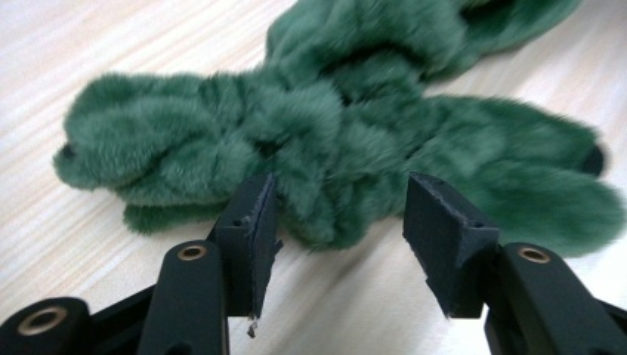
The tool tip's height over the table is 2.7 centimetres.
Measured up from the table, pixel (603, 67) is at 0.0 centimetres.
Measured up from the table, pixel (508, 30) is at 1.9 centimetres.
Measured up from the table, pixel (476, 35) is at 1.7 centimetres.
